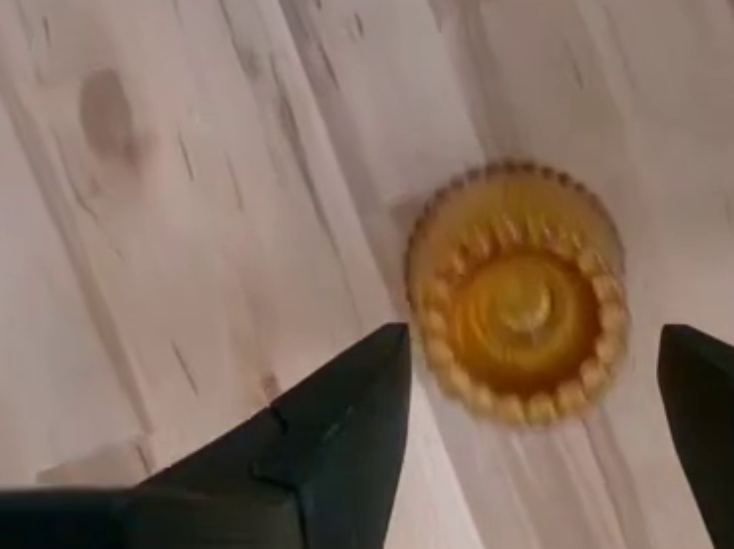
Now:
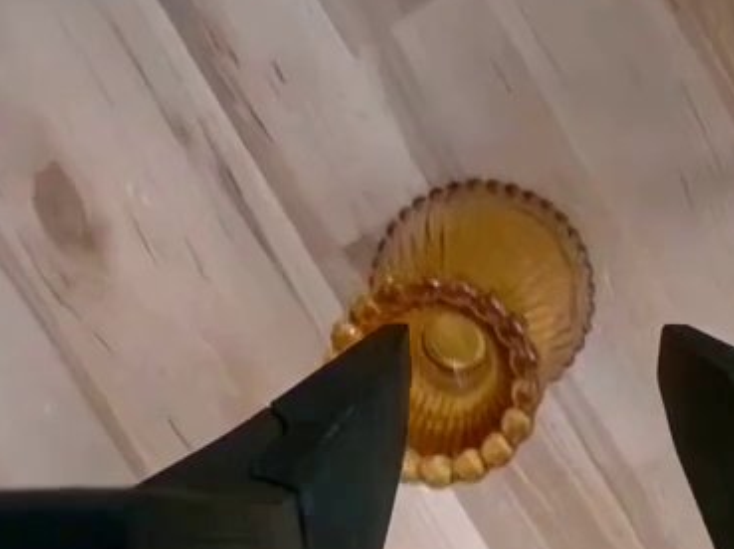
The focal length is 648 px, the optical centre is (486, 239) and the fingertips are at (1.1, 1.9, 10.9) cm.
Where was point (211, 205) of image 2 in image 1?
[264, 138]
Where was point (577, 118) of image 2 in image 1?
[639, 124]
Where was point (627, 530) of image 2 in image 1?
[615, 533]
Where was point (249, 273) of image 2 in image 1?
[288, 210]
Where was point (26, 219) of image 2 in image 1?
[66, 117]
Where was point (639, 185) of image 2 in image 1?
[686, 199]
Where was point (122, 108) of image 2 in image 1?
[192, 27]
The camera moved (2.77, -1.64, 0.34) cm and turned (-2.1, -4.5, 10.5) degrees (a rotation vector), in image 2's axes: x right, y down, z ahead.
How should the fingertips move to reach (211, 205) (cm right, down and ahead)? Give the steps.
Match in image 1: (264, 138)
Lens distortion: small
With the camera's turn undone = (264, 138) rotated by (2.1, 4.5, -10.5) degrees = (302, 153)
Shift in x = 302 − 211 = 91 px
Pixels from centre = 302 − 486 = -184 px
Depth = (focal length × move right − pixels from centre × move ahead) ÷ shift = (648 × 2.77 − (-184) × 0.34) ÷ 91 = (1794.96 − (-62.56)) ÷ 91 = 1857.52 ÷ 91 = 20.4 cm
Right of the camera = (x − centre x) × depth ÷ focal length = (211 − 486) × 20.4 ÷ 648 = -8.7 cm
Down from the camera = (y − centre y) × depth ÷ focal length = (205 − 239) × 20.4 ÷ 648 = -1.1 cm
From the fingertips = (right, down, depth) − fingertips = (-8.7, -1.1, 20.4) − (1.1, 1.9, 10.9) = (-9.8, -3.0, 9.5) cm
Between the fingers? no
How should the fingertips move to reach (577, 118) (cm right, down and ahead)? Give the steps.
Match in image 1: (639, 124)
Lens distortion: small
With the camera's turn undone = (639, 124) rotated by (2.1, 4.5, -10.5) degrees = (668, 65)
Shift in x = 668 − 577 = 91 px
Pixels from centre = 668 − 486 = 182 px
Depth = (focal length × move right − pixels from centre × move ahead) ÷ shift = (648 × 2.77 − 182 × 0.34) ÷ 91 = (1794.96 − 61.88) ÷ 91 = 1733.08 ÷ 91 = 19.0 cm
Right of the camera = (x − centre x) × depth ÷ focal length = (577 − 486) × 19.0 ÷ 648 = 2.7 cm
Down from the camera = (y − centre y) × depth ÷ focal length = (118 − 239) × 19.0 ÷ 648 = -3.5 cm
From the fingertips = (right, down, depth) − fingertips = (2.7, -3.5, 19.0) − (1.1, 1.9, 10.9) = (1.6, -5.4, 8.1) cm
Between the fingers? no
